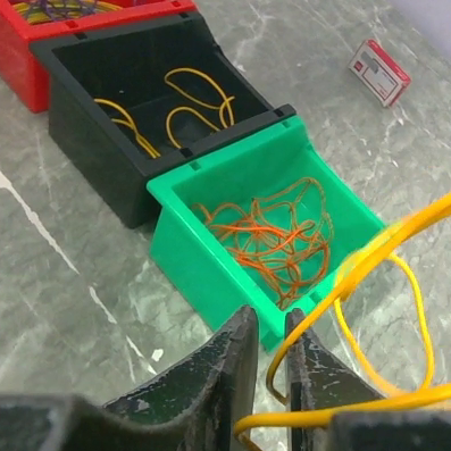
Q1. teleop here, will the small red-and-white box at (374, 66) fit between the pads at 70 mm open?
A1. Yes.

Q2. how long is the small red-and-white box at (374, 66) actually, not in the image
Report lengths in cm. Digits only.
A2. 7.4

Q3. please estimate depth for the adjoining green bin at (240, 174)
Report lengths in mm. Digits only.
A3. 355

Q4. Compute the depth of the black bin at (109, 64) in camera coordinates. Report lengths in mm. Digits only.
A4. 353

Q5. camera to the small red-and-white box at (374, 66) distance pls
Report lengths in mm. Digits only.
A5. 558

